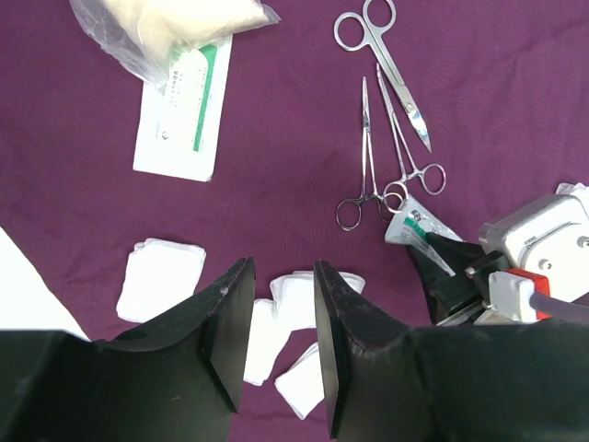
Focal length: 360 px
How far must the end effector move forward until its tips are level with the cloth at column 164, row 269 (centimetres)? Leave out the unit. 7.5
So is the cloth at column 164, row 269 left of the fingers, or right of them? left
